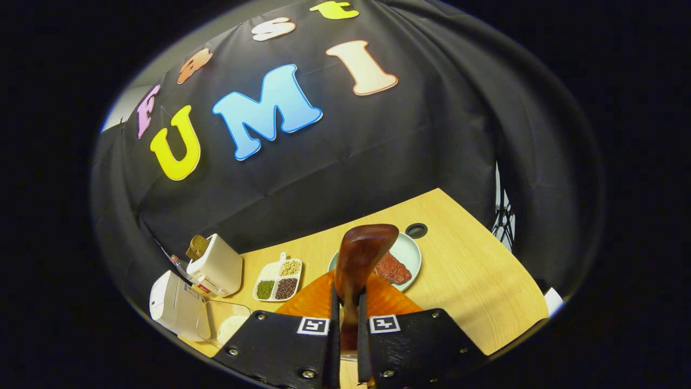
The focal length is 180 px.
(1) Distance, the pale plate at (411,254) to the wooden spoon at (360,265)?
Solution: 270 mm.
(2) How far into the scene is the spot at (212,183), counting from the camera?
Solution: 543 mm.
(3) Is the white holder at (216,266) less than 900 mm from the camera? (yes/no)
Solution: Yes.
